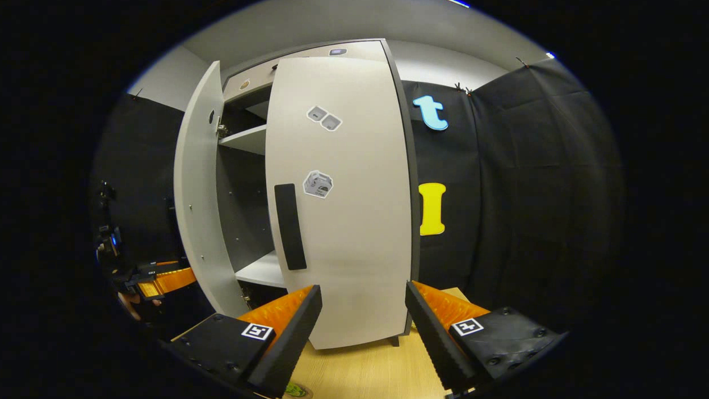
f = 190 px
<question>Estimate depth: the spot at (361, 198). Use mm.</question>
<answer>Approximately 315mm.</answer>
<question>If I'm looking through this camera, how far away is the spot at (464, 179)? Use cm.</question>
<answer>Approximately 98.8cm.</answer>
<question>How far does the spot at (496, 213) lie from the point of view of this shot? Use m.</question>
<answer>Approximately 0.847m.</answer>
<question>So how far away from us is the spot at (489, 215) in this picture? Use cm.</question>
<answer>Approximately 89.7cm.</answer>
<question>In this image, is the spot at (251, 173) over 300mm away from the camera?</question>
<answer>Yes.</answer>
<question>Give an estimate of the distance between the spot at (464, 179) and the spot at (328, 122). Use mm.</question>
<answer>Approximately 1007mm.</answer>
